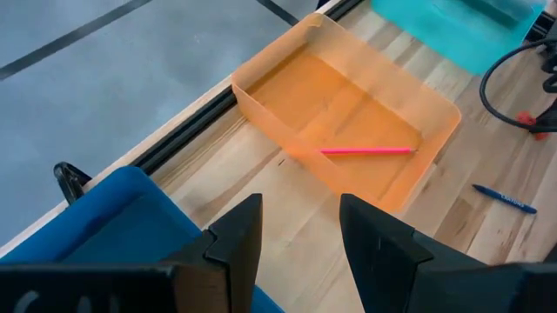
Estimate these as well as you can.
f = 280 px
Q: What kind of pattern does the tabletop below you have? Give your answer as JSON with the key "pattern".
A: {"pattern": "wood grain in light and darker strips"}
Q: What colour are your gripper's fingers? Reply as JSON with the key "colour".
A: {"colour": "black"}
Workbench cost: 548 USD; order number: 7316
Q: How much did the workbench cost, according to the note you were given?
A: 548 USD
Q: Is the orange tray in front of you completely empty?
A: No, there is a thin pink stick-like object in the orange tray.
Q: how far apart the pink stick seen at column 365, row 149 and the spot at pixel column 399, row 259
Report lengths in cm. Roughly is fine.
A: Just about 35 cm.
Q: How far is the pink stick seen at column 365, row 149 from where the picture was taken (cm)? Roughly is fine.
A: I'd estimate 40 cm.
Q: Is the spot at pixel column 38, row 191 or the spot at pixel column 399, row 259 the nearer one?
A: The spot at pixel column 399, row 259 is closer.
